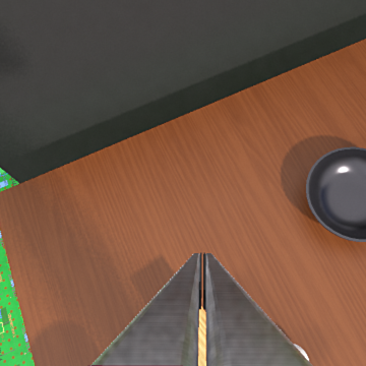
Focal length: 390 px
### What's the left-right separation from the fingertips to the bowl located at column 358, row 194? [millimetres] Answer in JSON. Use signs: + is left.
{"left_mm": -207}

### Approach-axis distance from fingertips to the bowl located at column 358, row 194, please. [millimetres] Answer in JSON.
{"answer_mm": 372}

